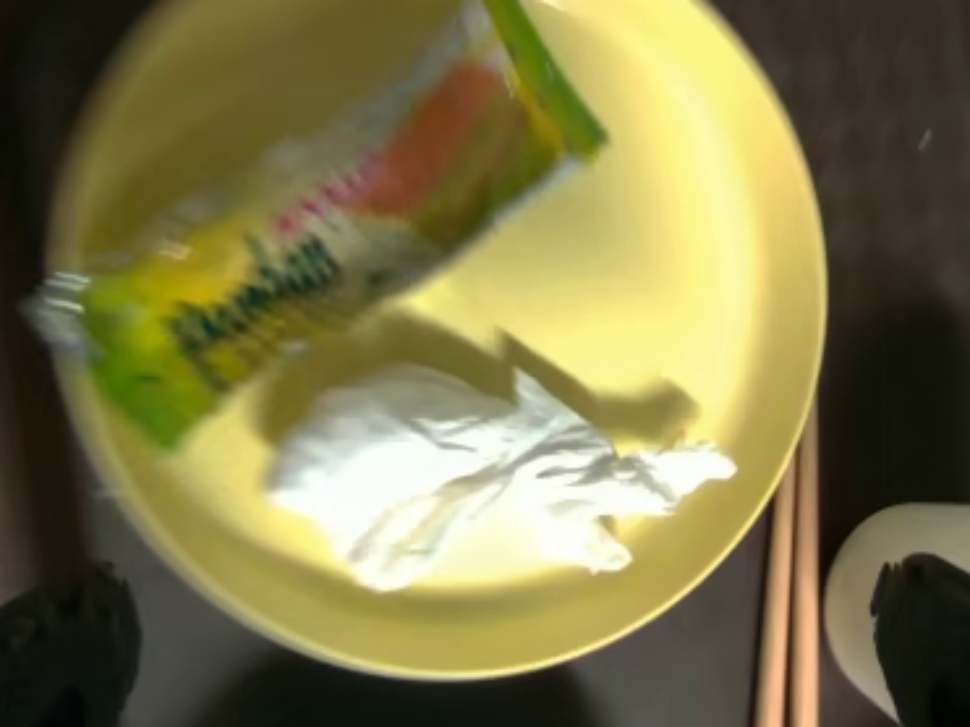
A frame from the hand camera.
Operator: What is the Euclidean distance from the gripper fingertips to the plate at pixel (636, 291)? Roughly is fine.
Robot: About 14 cm
